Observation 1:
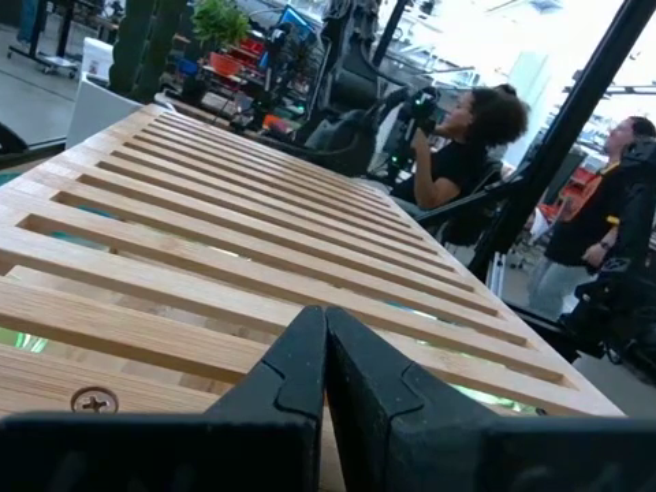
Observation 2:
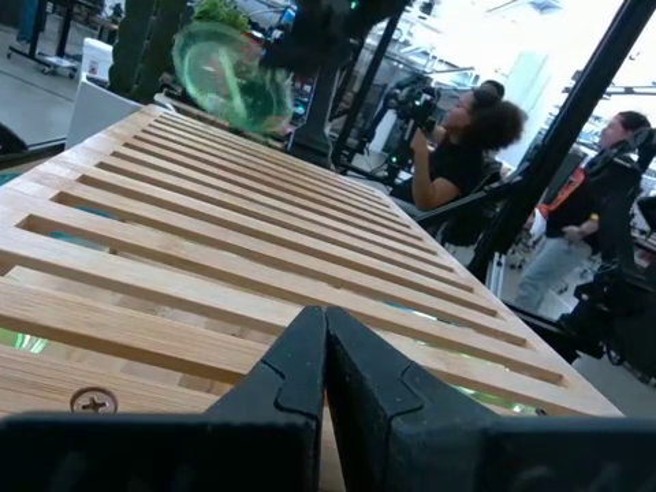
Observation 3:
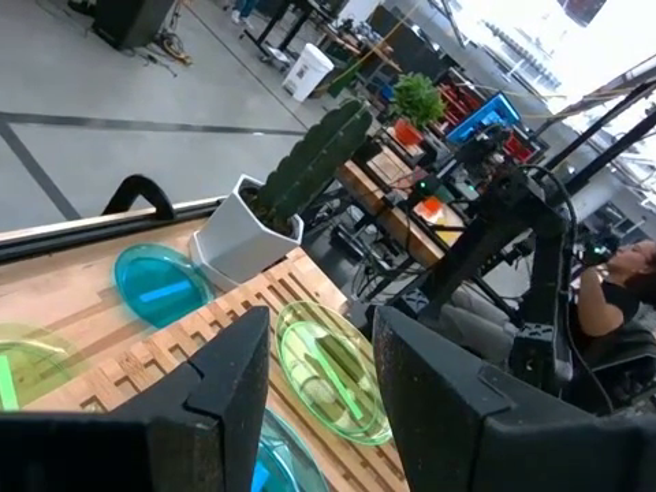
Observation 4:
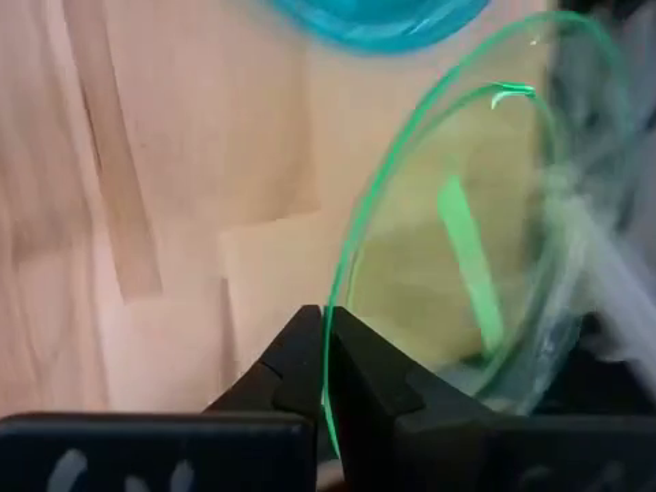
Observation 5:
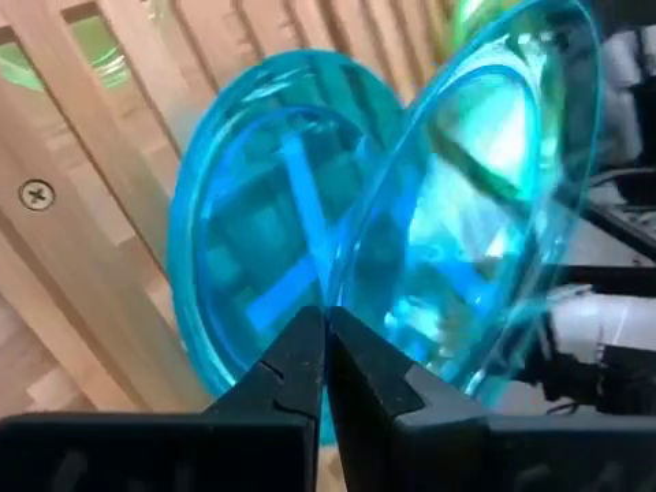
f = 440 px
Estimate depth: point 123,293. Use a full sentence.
Point 123,293 lies at roughly 0.13 m from the camera.
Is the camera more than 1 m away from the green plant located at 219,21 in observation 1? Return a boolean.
True
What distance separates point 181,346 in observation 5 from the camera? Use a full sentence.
The distance from the camera to point 181,346 in observation 5 is 0.15 m.
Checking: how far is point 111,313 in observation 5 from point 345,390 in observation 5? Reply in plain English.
Straight-line distance, point 111,313 in observation 5 to point 345,390 in observation 5: 0.09 m.
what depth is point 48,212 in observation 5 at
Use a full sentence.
Point 48,212 in observation 5 is at a depth of 0.12 m.
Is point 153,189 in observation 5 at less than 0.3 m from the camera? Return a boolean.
True
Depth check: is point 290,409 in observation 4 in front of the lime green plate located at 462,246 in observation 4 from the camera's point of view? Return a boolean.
True
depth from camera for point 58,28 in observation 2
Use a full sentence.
The camera sees point 58,28 in observation 2 at a depth of 4.84 m.
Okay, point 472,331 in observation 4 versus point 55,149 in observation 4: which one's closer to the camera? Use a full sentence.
Between point 472,331 in observation 4 and point 55,149 in observation 4, the lens is nearest to point 55,149 in observation 4.
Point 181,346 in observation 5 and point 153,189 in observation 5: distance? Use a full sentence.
Measured point to point, point 181,346 in observation 5 and point 153,189 in observation 5 are 0.05 m apart.
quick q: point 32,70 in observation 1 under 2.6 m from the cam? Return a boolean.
False
